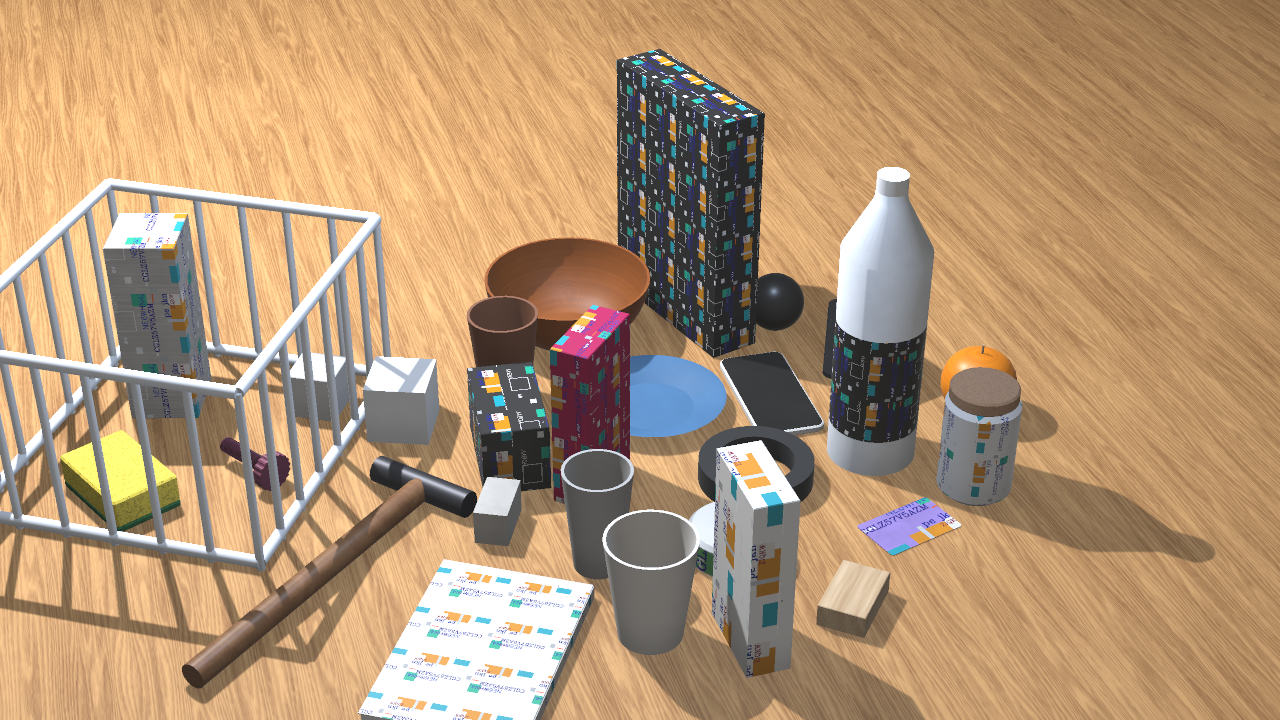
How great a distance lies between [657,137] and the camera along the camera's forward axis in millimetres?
2016

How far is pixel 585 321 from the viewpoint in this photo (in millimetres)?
1781

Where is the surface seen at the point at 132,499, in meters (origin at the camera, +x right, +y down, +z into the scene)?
(-0.478, 0.131, 1.784)

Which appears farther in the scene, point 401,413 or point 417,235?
point 417,235

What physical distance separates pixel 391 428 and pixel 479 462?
10.9 centimetres

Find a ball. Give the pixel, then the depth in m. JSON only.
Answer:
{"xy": [778, 301], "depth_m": 2.060}

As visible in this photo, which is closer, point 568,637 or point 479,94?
point 568,637

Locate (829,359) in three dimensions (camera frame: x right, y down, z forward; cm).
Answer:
(20.4, -0.1, 203.7)

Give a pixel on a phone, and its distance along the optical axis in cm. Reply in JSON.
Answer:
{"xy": [771, 393], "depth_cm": 198.1}

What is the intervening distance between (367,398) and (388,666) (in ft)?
1.180

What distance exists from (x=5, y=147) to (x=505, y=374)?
3.147ft

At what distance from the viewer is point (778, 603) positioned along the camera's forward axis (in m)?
1.589

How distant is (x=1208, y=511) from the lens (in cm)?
182.5

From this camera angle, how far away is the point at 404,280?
7.194 feet

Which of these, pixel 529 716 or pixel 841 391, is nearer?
pixel 529 716

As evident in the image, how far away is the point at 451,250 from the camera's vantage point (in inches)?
88.70

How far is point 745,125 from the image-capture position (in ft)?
6.307

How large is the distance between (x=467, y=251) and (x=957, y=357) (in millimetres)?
629

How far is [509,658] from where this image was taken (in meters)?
1.623
